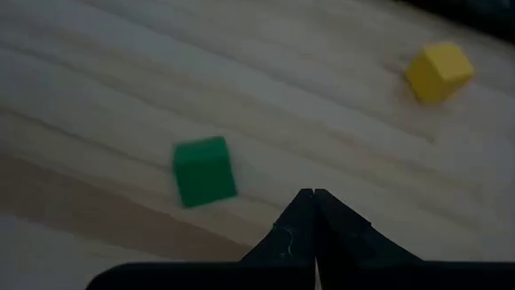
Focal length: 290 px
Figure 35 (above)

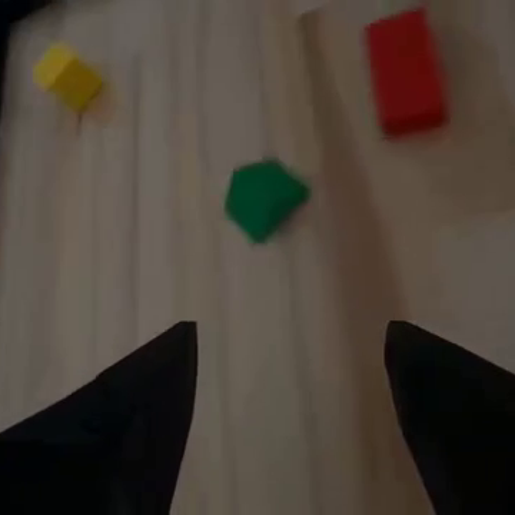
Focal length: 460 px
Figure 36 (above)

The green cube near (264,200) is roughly 0.04m across.
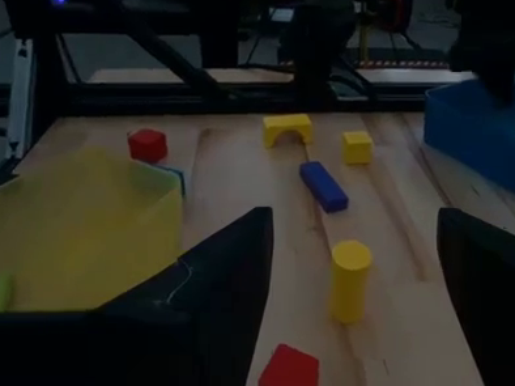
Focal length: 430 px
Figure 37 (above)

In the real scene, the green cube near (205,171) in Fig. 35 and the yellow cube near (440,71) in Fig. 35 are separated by 0.17m, point to point.
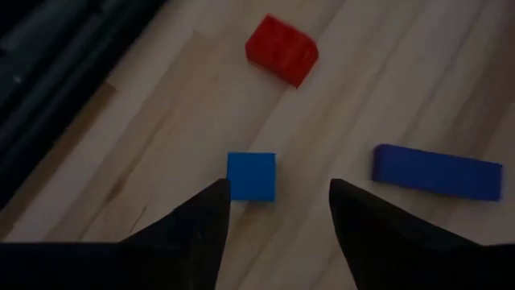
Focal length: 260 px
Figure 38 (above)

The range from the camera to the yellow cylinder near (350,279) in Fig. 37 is 0.30m.
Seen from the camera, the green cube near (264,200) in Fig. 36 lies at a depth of 0.24m.
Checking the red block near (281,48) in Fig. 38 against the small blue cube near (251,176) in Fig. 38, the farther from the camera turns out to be the red block.
